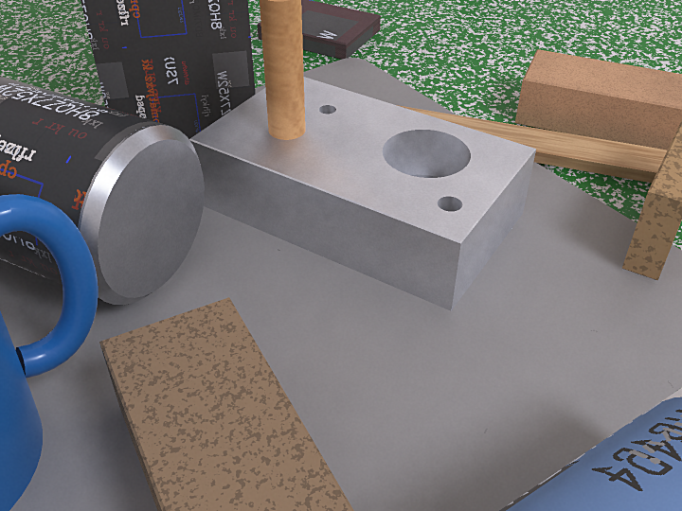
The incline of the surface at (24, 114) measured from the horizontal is 8°.
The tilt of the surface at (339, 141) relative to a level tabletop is 0°.
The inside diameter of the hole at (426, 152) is 3.5 cm.
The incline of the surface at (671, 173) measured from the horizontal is 0°.
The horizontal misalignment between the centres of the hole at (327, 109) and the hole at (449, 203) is 8.1 cm.
